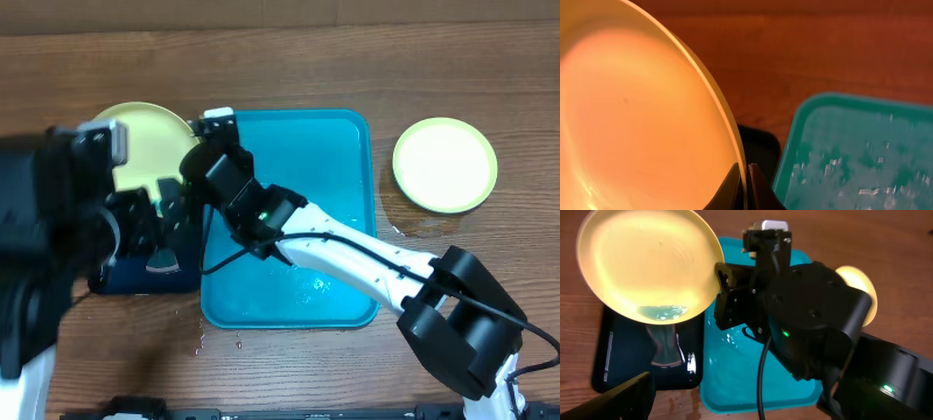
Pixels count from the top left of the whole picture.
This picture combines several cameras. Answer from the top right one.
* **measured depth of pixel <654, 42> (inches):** 3.9
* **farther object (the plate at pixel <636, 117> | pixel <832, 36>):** pixel <832, 36>
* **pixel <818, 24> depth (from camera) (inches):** 14.1
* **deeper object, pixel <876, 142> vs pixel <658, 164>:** pixel <876, 142>
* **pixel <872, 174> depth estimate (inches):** 8.4
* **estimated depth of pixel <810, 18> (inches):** 14.6
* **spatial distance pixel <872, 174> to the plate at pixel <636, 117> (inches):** 9.6
